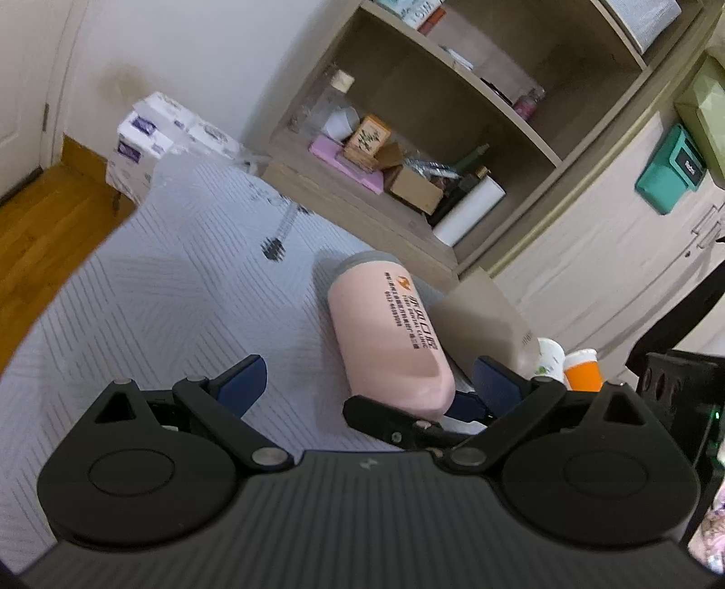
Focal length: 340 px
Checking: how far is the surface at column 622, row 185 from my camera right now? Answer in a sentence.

The camera sees the surface at column 622, row 185 at a depth of 48.8 cm.

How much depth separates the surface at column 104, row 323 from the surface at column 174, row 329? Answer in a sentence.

Seen from the camera, the surface at column 174, row 329 lies further off than the surface at column 104, row 323 by about 2.7 cm.

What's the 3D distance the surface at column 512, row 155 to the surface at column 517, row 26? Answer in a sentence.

The direct distance between the surface at column 512, row 155 and the surface at column 517, row 26 works out to 34.3 cm.

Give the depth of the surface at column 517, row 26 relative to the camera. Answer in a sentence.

The distance from the camera to the surface at column 517, row 26 comes out to 57.9 cm.

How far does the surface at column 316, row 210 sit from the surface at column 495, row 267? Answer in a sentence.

Going straight from the surface at column 495, row 267 to the surface at column 316, row 210 covers 36.4 cm.

